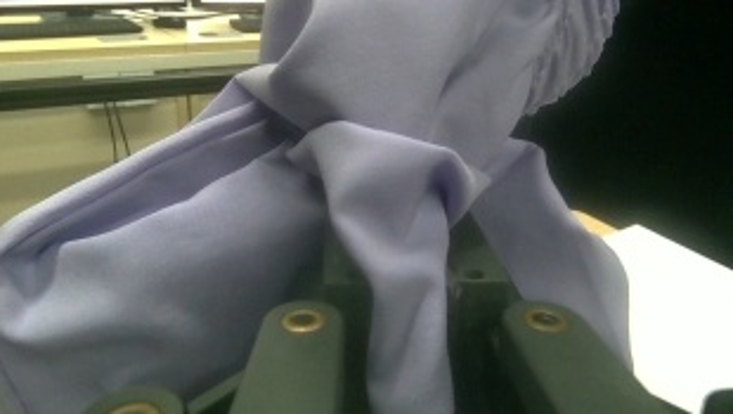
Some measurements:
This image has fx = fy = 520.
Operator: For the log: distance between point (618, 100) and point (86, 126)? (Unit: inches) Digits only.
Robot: 56.4
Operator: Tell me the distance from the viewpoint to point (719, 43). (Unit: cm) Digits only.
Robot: 124.3
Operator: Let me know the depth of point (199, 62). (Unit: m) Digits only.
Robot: 1.289
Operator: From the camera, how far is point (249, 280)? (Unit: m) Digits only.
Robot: 0.096
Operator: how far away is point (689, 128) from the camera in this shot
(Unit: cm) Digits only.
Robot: 134.8
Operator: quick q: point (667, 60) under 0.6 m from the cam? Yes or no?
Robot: No.
